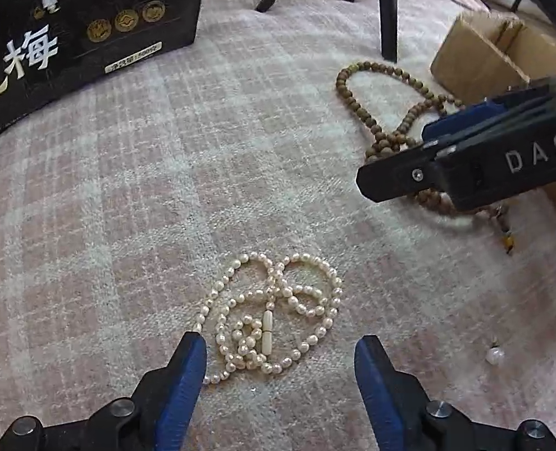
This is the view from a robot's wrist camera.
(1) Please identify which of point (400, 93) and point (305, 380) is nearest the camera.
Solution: Point (305, 380)
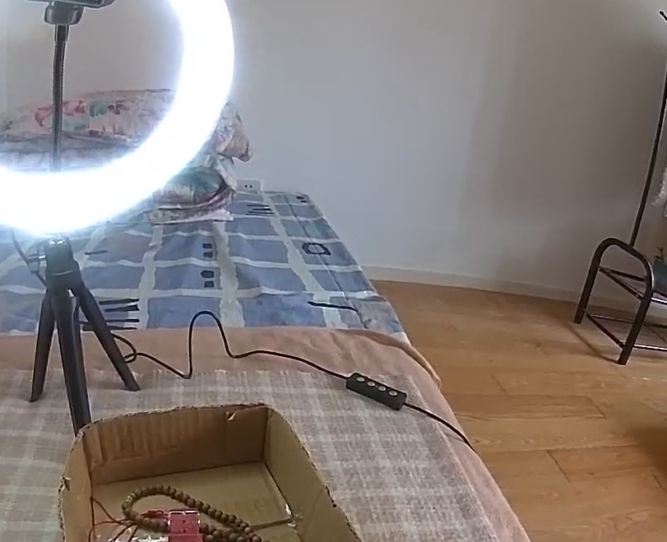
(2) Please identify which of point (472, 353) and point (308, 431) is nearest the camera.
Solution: Point (308, 431)
